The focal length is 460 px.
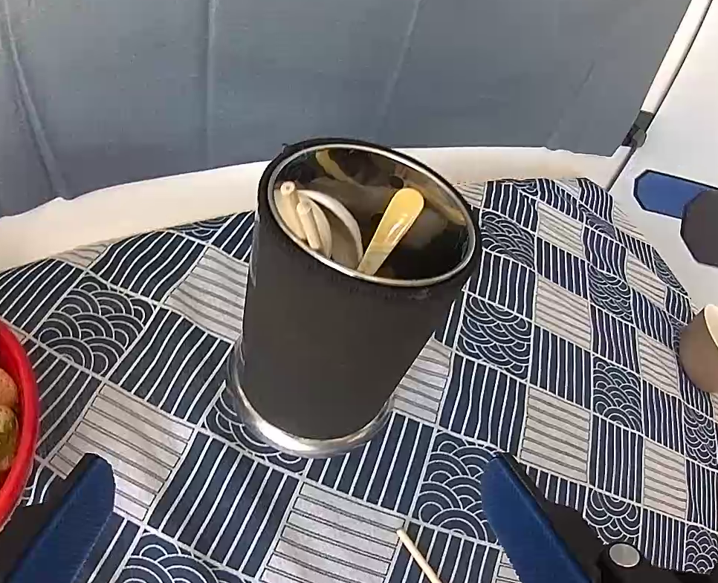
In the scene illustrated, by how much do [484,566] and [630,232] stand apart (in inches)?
22.12

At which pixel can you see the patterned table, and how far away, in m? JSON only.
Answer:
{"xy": [595, 366], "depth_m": 0.412}

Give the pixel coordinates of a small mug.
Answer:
[712,339]

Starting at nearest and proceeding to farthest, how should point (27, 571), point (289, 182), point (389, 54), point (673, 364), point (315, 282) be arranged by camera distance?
point (27, 571) → point (315, 282) → point (289, 182) → point (389, 54) → point (673, 364)

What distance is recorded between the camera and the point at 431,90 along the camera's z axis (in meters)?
0.48

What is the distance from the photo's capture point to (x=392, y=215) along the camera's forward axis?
24.8 cm

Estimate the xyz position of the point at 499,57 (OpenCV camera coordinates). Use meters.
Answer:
(0.176, -0.281, 0.483)

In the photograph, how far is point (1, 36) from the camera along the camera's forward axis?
8.62 inches

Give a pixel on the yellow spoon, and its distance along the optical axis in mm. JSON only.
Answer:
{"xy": [394, 228], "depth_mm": 248}

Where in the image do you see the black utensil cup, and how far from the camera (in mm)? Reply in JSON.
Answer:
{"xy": [340, 330], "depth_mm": 193}

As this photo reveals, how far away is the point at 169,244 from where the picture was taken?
0.36 meters

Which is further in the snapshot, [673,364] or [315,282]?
[673,364]

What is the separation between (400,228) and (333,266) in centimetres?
8.4

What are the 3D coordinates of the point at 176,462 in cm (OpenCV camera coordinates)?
(-11.2, 10.6, 25.4)

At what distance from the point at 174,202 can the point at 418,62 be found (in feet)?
0.95

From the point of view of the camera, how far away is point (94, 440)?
0.24 meters

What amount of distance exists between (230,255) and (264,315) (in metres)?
0.17

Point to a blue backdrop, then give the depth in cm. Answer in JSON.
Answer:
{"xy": [223, 33], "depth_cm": 32.3}

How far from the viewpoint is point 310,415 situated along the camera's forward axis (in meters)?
0.25

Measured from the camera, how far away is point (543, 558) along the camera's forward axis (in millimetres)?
77

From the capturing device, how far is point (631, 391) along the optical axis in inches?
15.95

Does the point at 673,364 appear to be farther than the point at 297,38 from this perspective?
Yes

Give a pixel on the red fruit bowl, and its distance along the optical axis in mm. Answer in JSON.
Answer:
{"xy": [15, 366], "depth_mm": 204}
